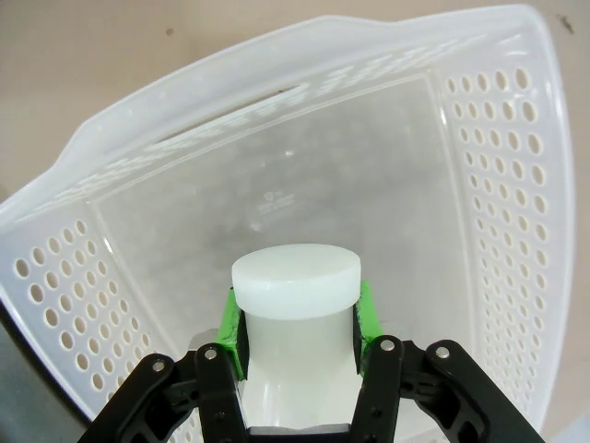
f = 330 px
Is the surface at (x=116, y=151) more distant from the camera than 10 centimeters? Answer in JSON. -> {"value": false}
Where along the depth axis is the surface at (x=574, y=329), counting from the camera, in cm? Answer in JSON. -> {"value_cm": 21.5}
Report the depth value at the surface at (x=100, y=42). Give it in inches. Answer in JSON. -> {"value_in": 5.0}
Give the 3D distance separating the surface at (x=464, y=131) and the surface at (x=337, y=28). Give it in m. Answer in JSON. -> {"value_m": 0.101}
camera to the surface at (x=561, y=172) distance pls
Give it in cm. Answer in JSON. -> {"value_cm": 8.7}
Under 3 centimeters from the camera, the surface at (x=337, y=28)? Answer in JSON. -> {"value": false}
